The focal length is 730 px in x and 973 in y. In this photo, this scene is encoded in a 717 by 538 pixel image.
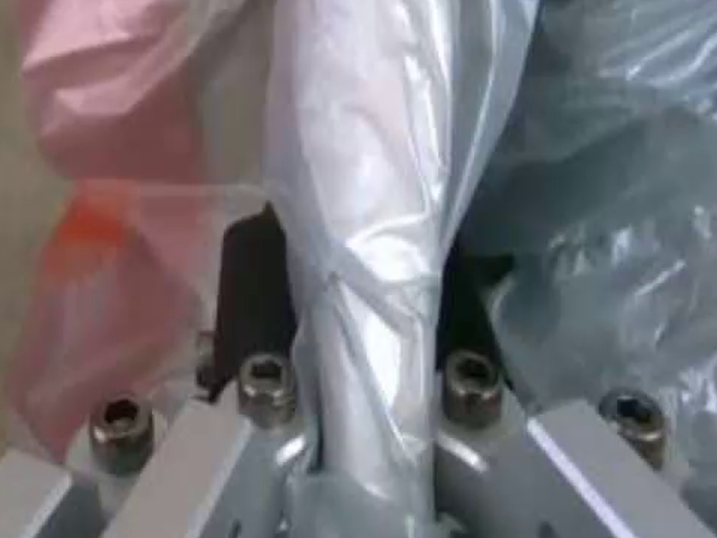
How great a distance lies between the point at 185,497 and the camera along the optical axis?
79mm

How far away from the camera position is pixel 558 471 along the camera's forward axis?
0.280 ft

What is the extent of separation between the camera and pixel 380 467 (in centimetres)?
9.7

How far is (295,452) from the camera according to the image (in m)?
0.10

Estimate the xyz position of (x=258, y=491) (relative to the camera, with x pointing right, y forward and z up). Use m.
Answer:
(-0.013, 0.092, -0.021)

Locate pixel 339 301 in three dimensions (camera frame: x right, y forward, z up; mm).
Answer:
(-3, 101, -3)

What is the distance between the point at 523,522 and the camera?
93 mm

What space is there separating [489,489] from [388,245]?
0.03 m

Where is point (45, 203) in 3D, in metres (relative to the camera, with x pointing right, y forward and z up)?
(-0.160, 0.352, 0.025)

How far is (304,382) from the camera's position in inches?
4.17

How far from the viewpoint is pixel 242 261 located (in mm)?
120

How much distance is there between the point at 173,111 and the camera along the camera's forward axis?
15.7 cm

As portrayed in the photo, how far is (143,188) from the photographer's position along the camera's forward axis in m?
0.16

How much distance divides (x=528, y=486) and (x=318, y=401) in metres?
0.03
